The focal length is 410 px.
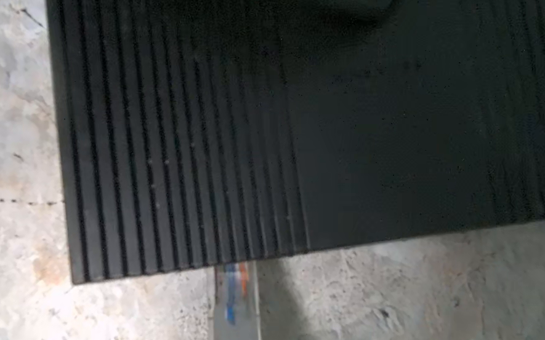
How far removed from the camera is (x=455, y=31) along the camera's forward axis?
0.099m

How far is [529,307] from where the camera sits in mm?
112

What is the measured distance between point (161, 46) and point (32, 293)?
7.2 cm

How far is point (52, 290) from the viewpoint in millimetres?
108

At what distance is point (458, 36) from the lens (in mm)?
99

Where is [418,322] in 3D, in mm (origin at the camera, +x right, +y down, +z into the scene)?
(38, 38, 110)

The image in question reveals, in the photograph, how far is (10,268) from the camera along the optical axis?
0.108m

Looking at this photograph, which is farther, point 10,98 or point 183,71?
point 10,98

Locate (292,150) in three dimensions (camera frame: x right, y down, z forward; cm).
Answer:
(0.4, -0.3, 9.2)

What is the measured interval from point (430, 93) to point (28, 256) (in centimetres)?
11.0

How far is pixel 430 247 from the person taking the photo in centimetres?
11.3

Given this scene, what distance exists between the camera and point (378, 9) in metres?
0.095

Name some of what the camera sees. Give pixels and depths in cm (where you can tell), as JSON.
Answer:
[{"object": "black ribbed plastic box", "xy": [428, 115], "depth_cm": 9.5}, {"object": "clear-tipped grey network plug", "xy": [236, 332]}]

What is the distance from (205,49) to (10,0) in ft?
0.235

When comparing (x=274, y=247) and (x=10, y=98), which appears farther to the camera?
(x=10, y=98)

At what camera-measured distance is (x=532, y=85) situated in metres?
0.097

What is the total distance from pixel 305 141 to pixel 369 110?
1.5cm
